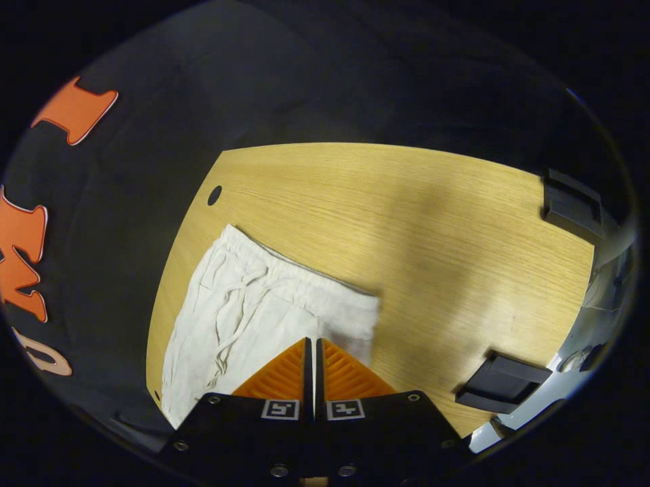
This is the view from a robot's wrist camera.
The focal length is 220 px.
Give me the depth of point x=461, y=117. Tell me briefly. Answer: Looks like 27.4 cm.
quick q: point x=188, y=367 under 10 cm from the cam? Answer: Nope.
Checking: how far is point x=211, y=138 from point x=461, y=117? Tell me briefly. Answer: Roughly 58.6 cm.
Estimate how far from the lens point x=250, y=124 is. Tell me briefly. Answer: Approximately 49.9 cm.
How much distance separates the camera from point x=341, y=308? Tell me briefly. Answer: 18.9 cm or so.
